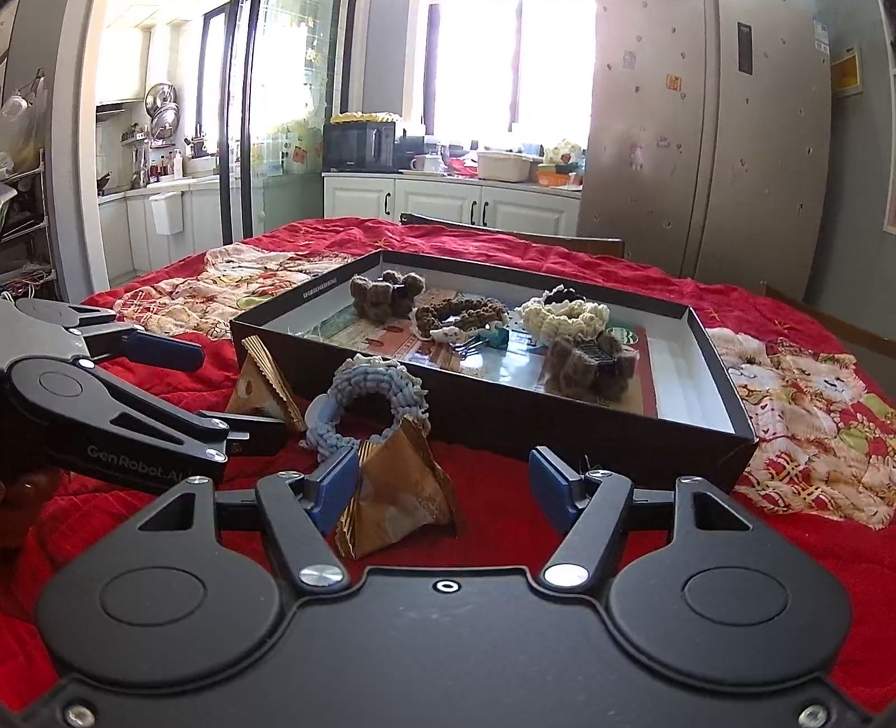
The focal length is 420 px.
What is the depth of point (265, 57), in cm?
159.7
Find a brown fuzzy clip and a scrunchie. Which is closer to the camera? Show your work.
Brown fuzzy clip: pixel (384, 299), depth ≈ 33.0 cm
Scrunchie: pixel (362, 375), depth ≈ 20.9 cm
Compare the depths: 20.9 < 33.0
Closer: scrunchie
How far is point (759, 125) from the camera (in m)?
0.935
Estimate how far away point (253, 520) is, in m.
0.078
